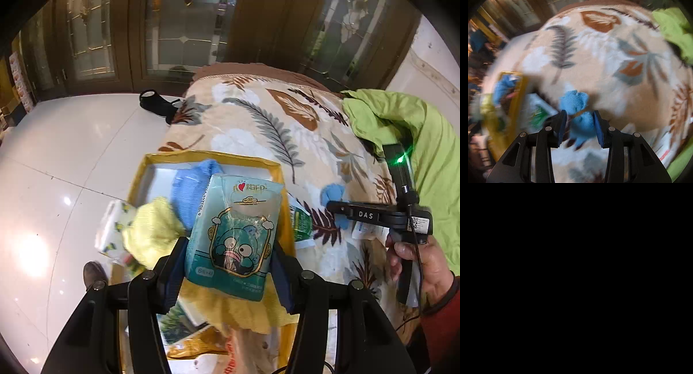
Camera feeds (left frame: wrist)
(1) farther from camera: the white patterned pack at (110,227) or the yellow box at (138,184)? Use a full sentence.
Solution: Of the two, the white patterned pack at (110,227) and the yellow box at (138,184), the farther is the yellow box.
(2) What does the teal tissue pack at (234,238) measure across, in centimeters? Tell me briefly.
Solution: Edge to edge, the teal tissue pack at (234,238) spans 5.1cm.
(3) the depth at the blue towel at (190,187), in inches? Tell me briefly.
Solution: The depth of the blue towel at (190,187) is 7.3in.
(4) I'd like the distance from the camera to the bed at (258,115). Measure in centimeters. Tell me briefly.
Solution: The bed at (258,115) is at a depth of 34.2cm.
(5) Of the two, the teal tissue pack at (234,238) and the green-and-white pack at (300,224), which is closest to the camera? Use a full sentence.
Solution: Comparing the teal tissue pack at (234,238) with the green-and-white pack at (300,224), the nearer to the camera is the teal tissue pack.
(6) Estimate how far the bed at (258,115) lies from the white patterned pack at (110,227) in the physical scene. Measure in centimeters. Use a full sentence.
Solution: The actual distance between the white patterned pack at (110,227) and the bed at (258,115) is close to 33.4cm.
